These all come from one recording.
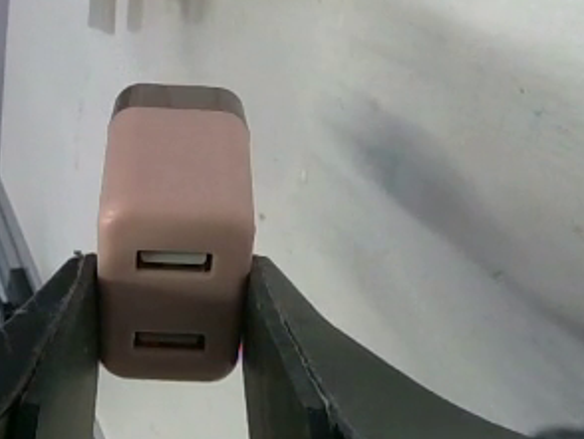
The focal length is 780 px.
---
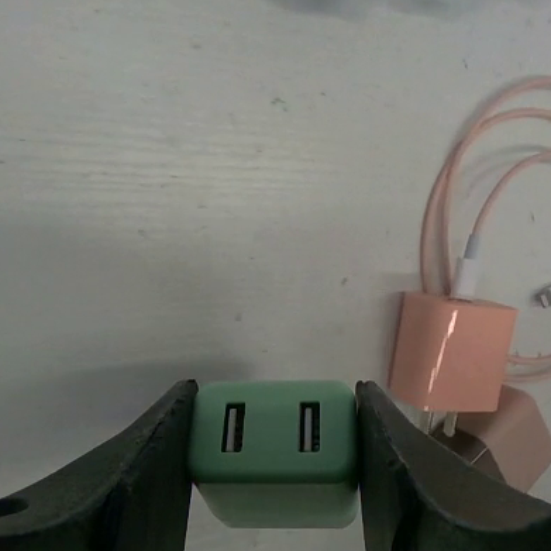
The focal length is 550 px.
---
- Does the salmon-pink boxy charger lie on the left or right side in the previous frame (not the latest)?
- Left
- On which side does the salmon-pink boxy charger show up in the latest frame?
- Right
